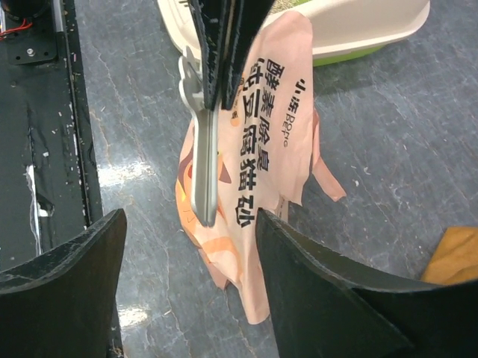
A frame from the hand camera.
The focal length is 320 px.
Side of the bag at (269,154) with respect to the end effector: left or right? Right
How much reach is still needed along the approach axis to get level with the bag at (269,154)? 12.5 cm
